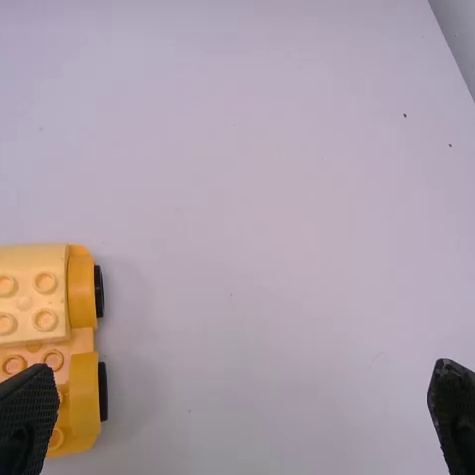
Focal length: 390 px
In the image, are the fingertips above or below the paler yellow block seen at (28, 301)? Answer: below
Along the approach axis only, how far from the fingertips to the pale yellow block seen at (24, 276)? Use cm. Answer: 7.4 cm
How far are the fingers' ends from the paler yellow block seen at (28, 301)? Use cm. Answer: 11.3 cm
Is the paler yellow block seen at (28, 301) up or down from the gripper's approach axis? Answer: down
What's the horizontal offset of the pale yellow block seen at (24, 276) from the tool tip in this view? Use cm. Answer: left by 9.5 cm
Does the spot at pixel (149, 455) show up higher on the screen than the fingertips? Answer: no
